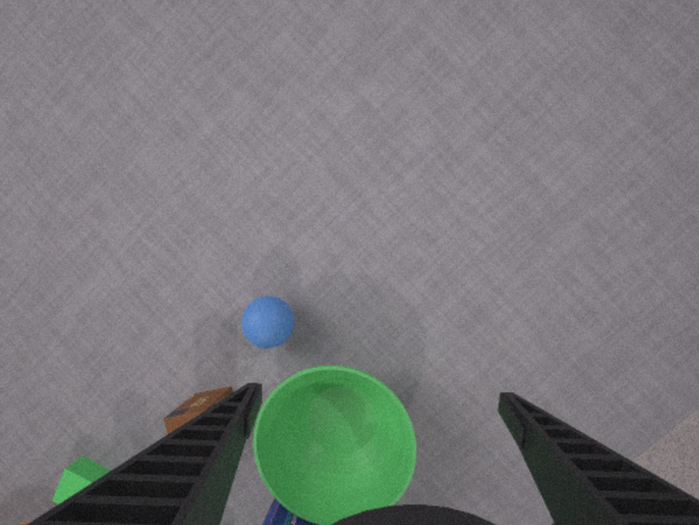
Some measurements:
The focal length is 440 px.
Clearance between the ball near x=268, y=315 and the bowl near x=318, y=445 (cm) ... 2.8 centimetres
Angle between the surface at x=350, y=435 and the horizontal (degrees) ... 0 degrees
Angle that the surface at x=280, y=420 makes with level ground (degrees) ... 55 degrees
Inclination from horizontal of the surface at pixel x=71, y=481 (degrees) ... 1 degree
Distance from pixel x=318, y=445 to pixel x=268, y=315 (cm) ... 12.9 centimetres
